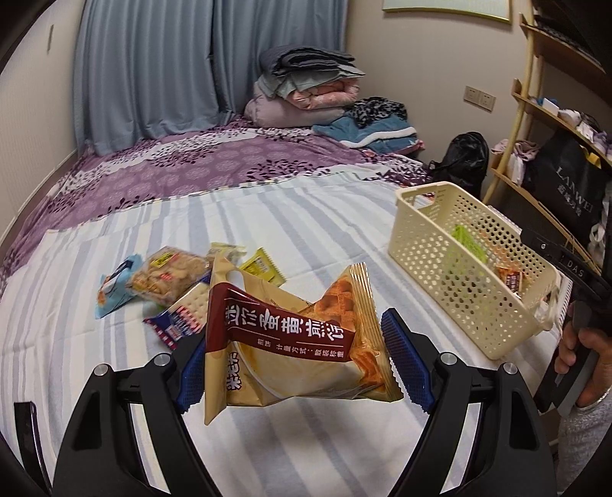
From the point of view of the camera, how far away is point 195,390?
7.1 centimetres

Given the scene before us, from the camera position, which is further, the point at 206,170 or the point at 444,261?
the point at 206,170

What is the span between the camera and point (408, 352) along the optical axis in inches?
3.16

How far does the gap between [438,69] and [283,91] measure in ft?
2.898

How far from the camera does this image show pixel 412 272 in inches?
12.91

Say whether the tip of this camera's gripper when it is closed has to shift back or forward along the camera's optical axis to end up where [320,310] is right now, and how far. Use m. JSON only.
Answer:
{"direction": "back", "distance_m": 0.018}

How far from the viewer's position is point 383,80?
1.179 m

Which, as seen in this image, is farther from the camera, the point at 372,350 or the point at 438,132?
the point at 438,132

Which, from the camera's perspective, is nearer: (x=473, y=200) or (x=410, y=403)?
(x=410, y=403)

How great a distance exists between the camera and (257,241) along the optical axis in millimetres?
380

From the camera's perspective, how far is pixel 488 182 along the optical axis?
832mm

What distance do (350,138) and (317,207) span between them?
2.983 ft

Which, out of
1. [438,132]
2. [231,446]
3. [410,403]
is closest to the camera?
[231,446]

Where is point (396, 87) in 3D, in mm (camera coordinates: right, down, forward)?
(578, -1018, 1125)

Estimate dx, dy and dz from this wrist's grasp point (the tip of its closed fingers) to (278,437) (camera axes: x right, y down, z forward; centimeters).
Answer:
(-2.3, 13.6, 3.5)

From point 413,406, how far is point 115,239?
56.9 cm

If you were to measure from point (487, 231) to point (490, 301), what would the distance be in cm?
19.9

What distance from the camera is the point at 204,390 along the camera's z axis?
0.257 ft

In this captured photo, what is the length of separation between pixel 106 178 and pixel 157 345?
0.937 meters

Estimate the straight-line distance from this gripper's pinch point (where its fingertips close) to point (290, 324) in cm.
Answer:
3.9

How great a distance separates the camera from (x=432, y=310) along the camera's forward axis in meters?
0.283

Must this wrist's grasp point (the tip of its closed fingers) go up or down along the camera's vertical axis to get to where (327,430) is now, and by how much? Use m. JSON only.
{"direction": "down", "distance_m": 0.133}

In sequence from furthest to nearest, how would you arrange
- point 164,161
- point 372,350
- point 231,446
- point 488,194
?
point 164,161 → point 488,194 → point 231,446 → point 372,350

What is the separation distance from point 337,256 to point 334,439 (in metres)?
0.254

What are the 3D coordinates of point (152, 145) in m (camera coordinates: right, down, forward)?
(-0.837, -0.583, 1.013)

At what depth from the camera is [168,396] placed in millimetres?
54

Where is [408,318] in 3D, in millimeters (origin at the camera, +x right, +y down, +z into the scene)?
(135, 87, 273)
